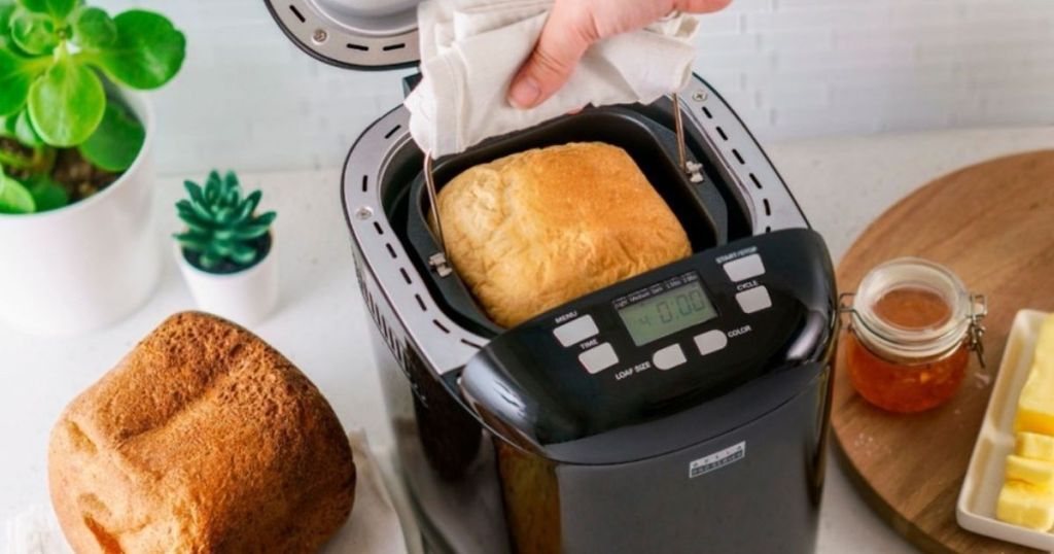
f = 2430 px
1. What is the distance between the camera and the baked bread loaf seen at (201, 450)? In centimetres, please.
138 centimetres
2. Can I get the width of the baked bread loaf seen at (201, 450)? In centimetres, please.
17 centimetres
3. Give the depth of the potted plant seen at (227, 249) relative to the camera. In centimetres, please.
156 centimetres
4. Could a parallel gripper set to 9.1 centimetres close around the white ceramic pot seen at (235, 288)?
yes
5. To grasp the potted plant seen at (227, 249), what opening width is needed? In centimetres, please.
6 centimetres
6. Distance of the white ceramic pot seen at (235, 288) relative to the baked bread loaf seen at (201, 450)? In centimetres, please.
22 centimetres
